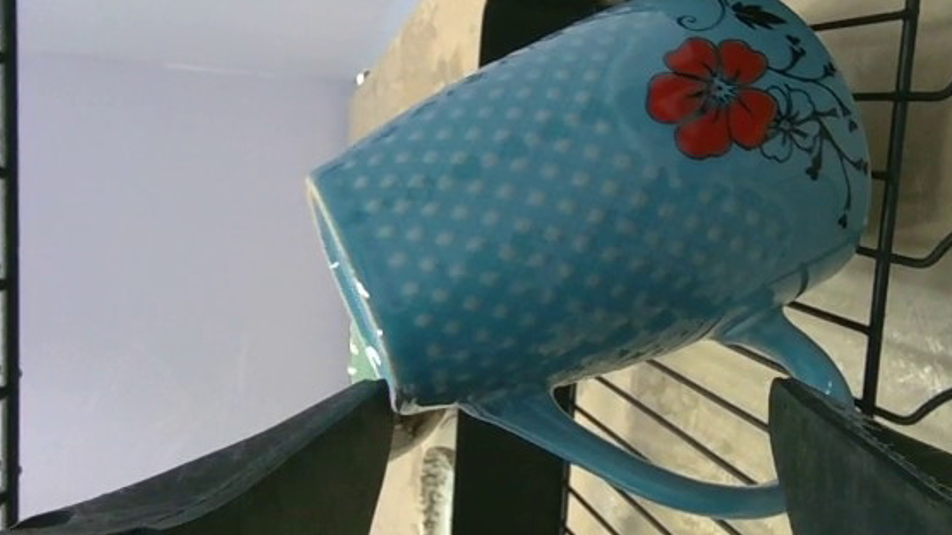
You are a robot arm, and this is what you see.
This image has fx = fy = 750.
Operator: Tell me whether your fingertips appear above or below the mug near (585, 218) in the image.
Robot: Below
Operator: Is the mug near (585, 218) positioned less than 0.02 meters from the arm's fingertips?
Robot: No
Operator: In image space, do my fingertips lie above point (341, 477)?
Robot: Yes
